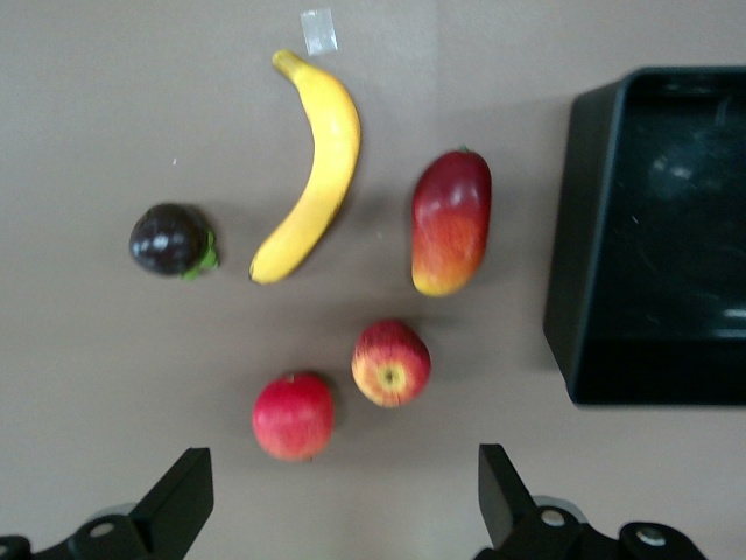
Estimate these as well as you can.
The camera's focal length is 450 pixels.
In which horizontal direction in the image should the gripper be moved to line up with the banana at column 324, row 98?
Left.
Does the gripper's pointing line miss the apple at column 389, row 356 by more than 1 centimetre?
Yes.
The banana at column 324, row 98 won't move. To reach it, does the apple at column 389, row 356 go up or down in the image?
Up.
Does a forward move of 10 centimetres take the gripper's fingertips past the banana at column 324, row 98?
No.
